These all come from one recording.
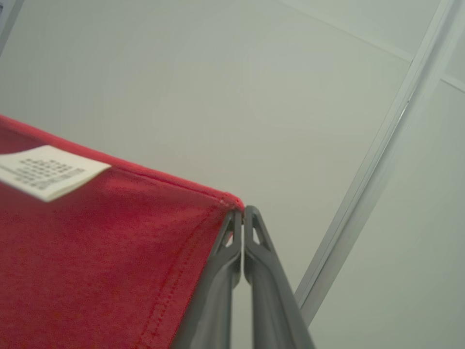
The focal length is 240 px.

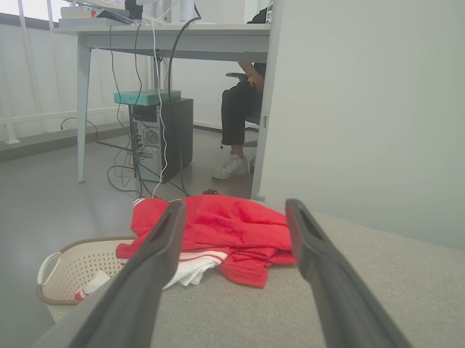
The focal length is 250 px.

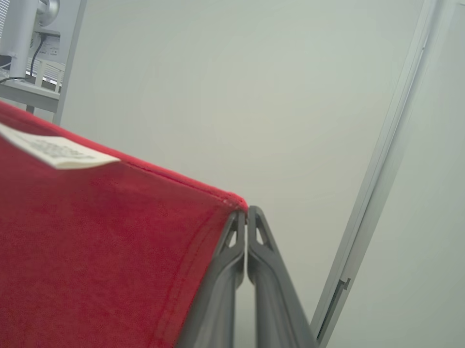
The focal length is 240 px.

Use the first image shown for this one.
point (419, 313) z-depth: 49.2 centimetres.
